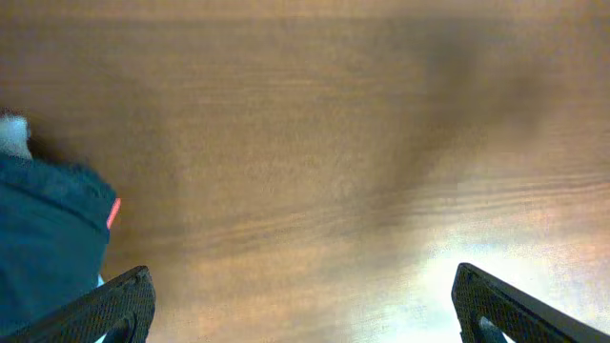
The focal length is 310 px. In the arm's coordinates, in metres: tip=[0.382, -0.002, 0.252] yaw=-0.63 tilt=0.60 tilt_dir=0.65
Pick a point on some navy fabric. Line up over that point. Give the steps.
Navy fabric: pixel (55, 198)
Going straight down, the gripper lands at: (259, 228)
Gap right in the picture ~ -0.157 m
Gap up in the picture ~ 0.028 m
Picture right, in the arm's axes = (cos(yaw), sin(yaw)) = (cos(-0.63), sin(-0.63)) = (0.808, -0.589)
Picture up, in the arm's axes = (-sin(yaw), cos(yaw)) = (0.589, 0.808)
Move = gap right * picture right + gap up * picture up = -0.157 * (0.808, -0.589) + 0.028 * (0.589, 0.808) = (-0.110, 0.115) m
Goal = tip + move = (0.382, -0.002) + (-0.110, 0.115) = (0.272, 0.113) m
Length of the move = sqrt((-0.110)**2 + 0.115**2) = 0.159 m
Lined up before the move (within 0.02 m)? 0.159 >= 0.02, so no
